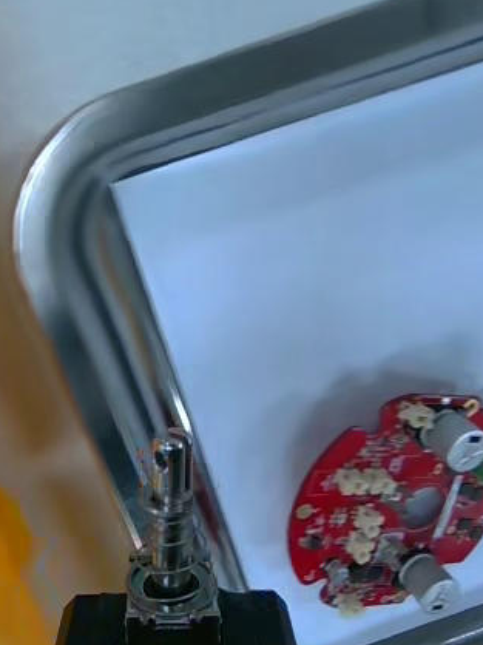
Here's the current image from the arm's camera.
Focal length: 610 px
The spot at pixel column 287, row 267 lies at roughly 7.7 inches from the camera.
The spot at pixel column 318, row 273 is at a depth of 7.8 inches.
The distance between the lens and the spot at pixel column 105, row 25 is 6.5 inches.
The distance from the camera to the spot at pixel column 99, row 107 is 5.6 inches.
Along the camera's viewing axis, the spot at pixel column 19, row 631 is 6.2 inches out.
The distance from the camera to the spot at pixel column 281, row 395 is 8.3 inches.
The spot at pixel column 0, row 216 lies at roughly 6.9 inches from the camera.
